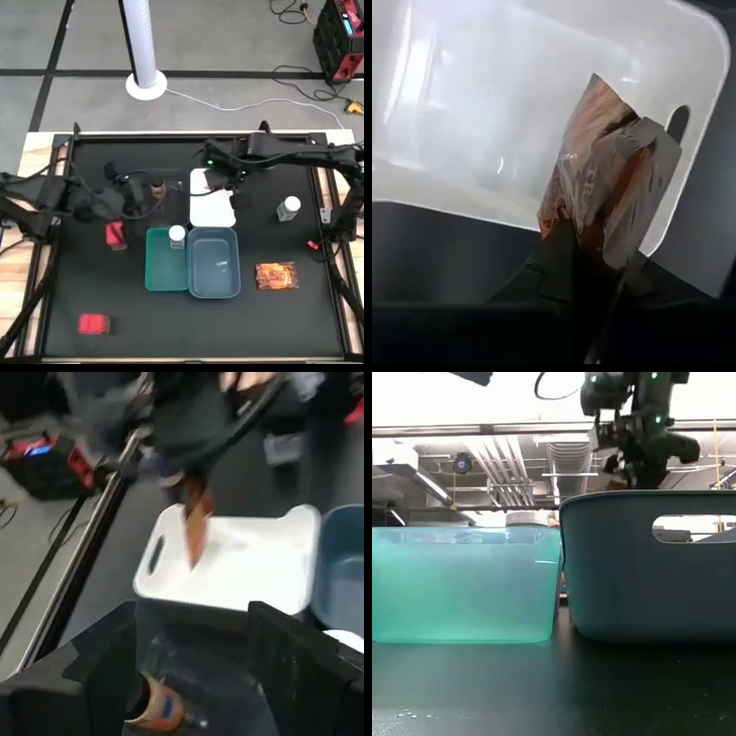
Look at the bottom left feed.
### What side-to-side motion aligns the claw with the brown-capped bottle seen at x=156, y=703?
1.8 cm to the left

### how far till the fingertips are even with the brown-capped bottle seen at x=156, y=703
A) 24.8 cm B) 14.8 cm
B

